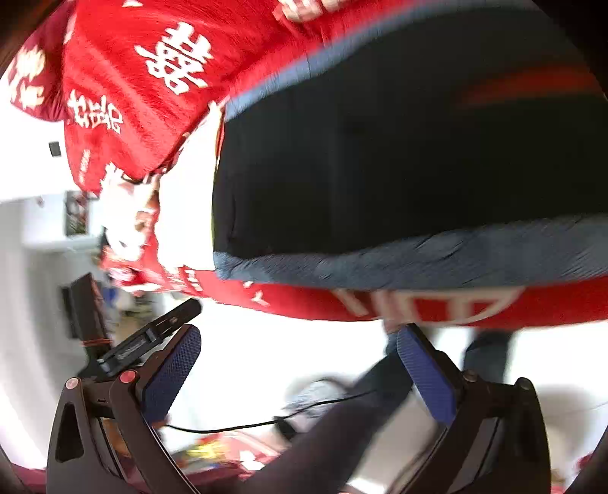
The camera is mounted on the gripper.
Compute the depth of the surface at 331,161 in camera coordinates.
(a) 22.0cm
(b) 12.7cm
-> a
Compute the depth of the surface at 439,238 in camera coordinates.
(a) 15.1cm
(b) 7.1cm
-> a
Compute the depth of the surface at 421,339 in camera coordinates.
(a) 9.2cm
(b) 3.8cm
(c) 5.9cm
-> a
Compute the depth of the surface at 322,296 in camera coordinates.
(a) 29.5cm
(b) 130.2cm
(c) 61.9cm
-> a
